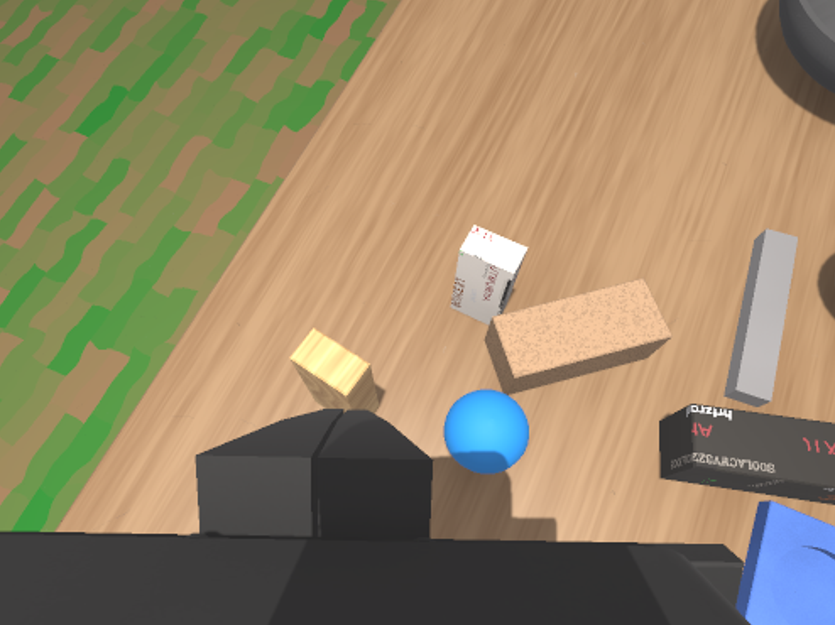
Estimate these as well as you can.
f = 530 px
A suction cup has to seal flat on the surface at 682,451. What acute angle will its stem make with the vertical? Approx. 90 deg.
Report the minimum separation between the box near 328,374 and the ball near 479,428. Approx. 35 millimetres.
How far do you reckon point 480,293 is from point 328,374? Approx. 95 millimetres.
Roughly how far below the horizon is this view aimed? Approx. 64 deg.
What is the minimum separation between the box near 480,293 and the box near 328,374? Approx. 69 millimetres.
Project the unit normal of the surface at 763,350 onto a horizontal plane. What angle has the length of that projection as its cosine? Approx. 90 deg.
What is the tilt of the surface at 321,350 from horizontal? Approx. 0 deg.
